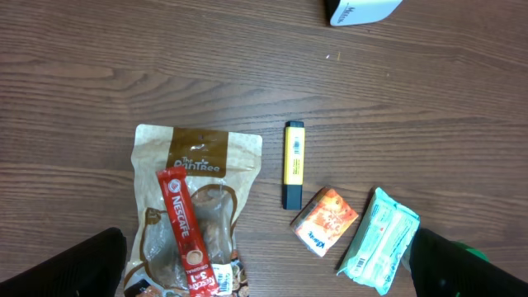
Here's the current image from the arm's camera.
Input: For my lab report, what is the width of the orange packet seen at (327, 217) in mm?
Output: Around 76 mm.
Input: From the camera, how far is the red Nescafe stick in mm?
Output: Around 307 mm.
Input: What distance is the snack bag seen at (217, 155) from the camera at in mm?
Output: Around 333 mm.
